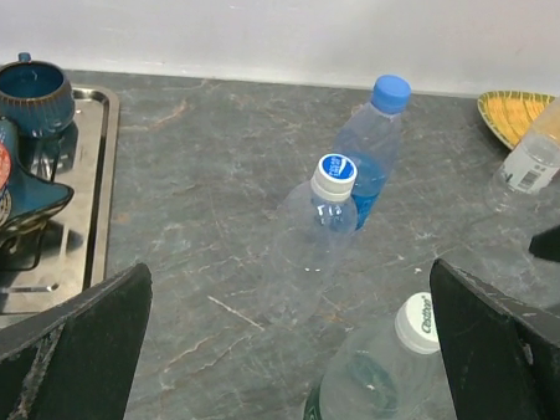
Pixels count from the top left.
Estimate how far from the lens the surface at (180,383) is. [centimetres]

44.4 cm

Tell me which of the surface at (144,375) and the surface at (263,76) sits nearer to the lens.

The surface at (144,375)

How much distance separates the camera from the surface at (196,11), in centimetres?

68.3 cm

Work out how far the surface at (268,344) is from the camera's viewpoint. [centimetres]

48.5 cm

